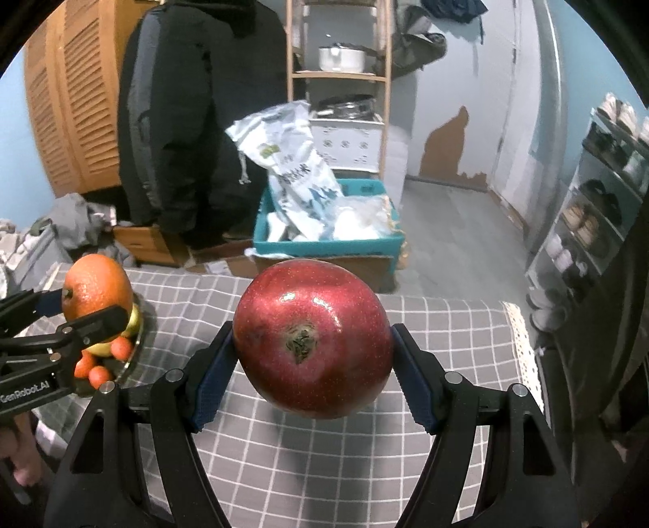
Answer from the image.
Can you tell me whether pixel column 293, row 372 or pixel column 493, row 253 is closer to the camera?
pixel column 293, row 372
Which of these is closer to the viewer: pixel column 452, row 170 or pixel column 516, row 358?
pixel column 516, row 358
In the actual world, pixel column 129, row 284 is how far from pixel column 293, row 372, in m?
0.136 m
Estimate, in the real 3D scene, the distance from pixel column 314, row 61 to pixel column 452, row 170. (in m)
1.203 m
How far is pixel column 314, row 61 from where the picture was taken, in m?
0.752 m
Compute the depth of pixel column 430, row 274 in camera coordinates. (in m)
0.956 m
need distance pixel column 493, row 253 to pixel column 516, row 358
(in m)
0.973 m
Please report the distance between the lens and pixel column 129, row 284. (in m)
0.140 m
